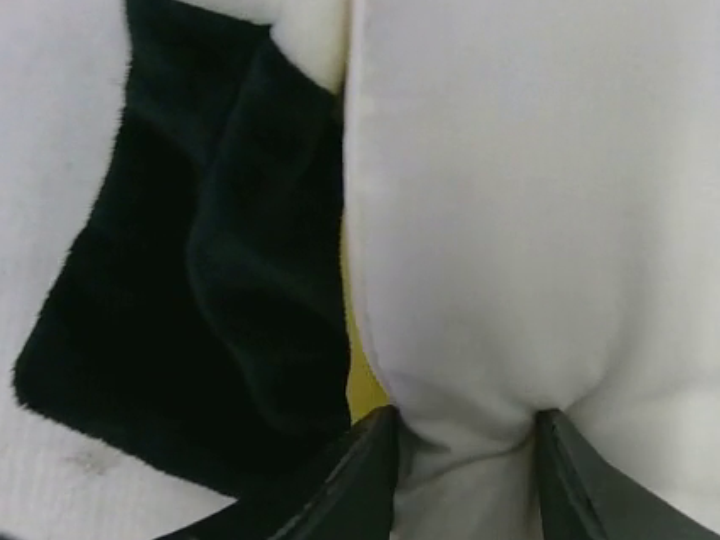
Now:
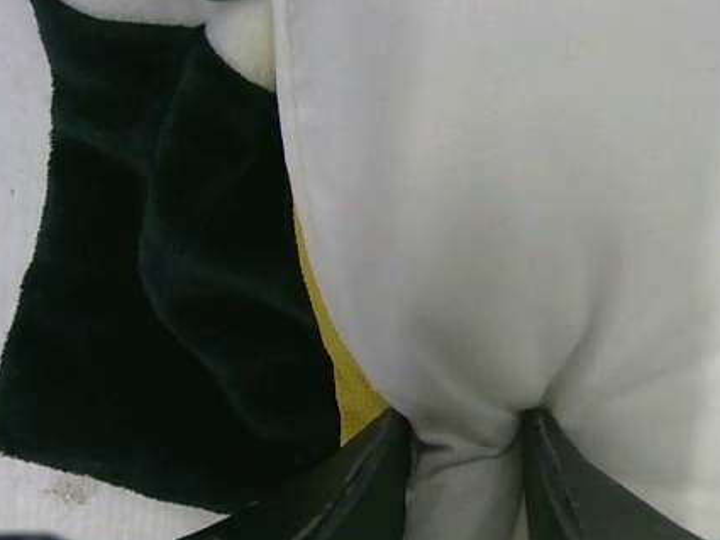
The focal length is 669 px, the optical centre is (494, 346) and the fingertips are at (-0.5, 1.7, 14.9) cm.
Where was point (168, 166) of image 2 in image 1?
[230, 160]
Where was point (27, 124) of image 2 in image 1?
[93, 104]
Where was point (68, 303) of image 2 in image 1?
[111, 272]
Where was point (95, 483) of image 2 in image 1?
[116, 455]
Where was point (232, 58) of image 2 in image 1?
[298, 60]
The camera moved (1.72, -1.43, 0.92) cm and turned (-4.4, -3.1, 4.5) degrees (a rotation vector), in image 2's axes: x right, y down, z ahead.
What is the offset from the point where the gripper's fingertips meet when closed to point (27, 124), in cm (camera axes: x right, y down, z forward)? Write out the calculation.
Same point in image 1: (93, 104)
Lens distortion: small
Without the rotation = (93, 104) rotated by (4.4, 3.1, -4.5) degrees = (111, 84)
Parallax in x = 111 - 27 = 84 px
Pixels from centre = 111 - 494 = -383 px
Depth = (focal length * move right - pixels from centre * move ahead) / parallax = (669 * 1.72 - (-383) * 0.92) / 84 = (1150.68 - (-352.36)) / 84 = 1503.04 / 84 = 17.9 cm
Right of the camera ~ -12.7 cm
Down from the camera ~ -6.0 cm
From the fingertips = (right, down, depth) - fingertips = (-12.7, -6.0, 17.9) - (-0.5, 1.7, 14.9) = (-12.2, -7.7, 3.0) cm
Between the fingers? no
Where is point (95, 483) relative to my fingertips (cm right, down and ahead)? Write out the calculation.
Same point in image 1: (116, 455)
Lens distortion: small
Without the rotation = (116, 455) rotated by (4.4, 3.1, -4.5) degrees = (173, 427)
Parallax in x = 173 - 95 = 78 px
Pixels from centre = 173 - 494 = -321 px
Depth = (focal length * move right - pixels from centre * move ahead) / parallax = (669 * 1.72 - (-321) * 0.92) / 78 = (1150.68 - (-295.32)) / 78 = 1446 / 78 = 18.5 cm
Right of the camera ~ -11.2 cm
Down from the camera ~ 3.8 cm
From the fingertips = (right, down, depth) - fingertips = (-11.2, 3.8, 18.5) - (-0.5, 1.7, 14.9) = (-10.7, 2.1, 3.6) cm
Between the fingers? no
